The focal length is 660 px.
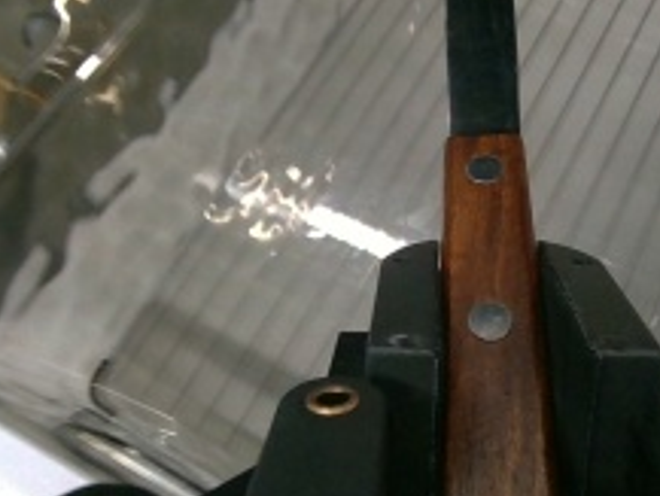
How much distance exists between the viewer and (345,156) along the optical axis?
0.227 m

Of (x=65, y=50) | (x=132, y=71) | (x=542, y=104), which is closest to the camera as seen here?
(x=132, y=71)

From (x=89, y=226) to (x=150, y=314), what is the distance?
1.51 inches

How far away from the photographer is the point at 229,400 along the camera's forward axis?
0.203m

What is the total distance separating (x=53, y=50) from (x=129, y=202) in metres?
0.047

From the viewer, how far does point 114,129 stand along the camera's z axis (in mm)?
182

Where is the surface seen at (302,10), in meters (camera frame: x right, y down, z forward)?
(-0.009, -0.080, 0.225)

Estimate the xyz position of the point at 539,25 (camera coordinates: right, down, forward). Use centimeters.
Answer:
(7.7, -8.1, 23.3)

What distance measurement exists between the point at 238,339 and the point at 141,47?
0.291 ft

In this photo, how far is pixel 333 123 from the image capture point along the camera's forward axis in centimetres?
23.3

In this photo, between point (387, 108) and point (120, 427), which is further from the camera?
point (387, 108)

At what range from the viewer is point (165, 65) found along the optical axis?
185mm

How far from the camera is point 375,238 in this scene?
0.214m

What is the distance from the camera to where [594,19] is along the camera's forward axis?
0.230 metres

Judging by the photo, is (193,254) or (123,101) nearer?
(123,101)

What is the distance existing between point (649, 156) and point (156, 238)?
16.1 cm

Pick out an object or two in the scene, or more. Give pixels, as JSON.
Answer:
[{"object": "wooden-handled knife", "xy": [491, 324]}]

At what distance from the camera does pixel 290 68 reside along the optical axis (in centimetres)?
23.4
